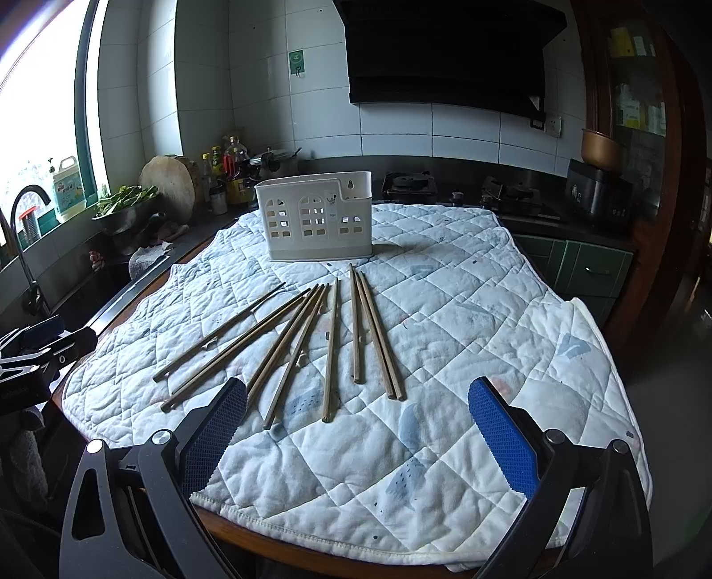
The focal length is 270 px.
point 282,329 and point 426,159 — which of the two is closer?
point 282,329

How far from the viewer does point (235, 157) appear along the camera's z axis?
88.2 centimetres

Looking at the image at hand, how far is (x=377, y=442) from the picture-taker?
203 millimetres

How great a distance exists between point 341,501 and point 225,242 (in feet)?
2.044

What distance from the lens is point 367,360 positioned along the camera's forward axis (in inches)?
11.14

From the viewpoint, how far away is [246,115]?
108.6 centimetres

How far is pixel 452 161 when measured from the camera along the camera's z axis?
1081 millimetres

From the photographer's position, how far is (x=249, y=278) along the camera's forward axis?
1.450 feet

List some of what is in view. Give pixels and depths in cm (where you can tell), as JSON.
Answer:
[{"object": "cloth", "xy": [467, 338], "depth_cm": 29.9}, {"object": "gas hob", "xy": [463, 189]}]

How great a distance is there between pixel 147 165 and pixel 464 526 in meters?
1.257

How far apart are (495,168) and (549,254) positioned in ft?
1.849

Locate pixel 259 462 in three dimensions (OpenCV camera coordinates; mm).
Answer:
(-78, 131, 189)

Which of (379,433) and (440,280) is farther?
(440,280)

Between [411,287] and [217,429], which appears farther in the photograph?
[411,287]

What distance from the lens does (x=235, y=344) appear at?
0.305 meters

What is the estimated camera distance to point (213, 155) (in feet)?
3.029

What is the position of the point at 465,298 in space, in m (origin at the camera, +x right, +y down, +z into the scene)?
(0.156, -0.007, 0.365)

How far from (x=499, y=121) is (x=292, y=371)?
1.343 m
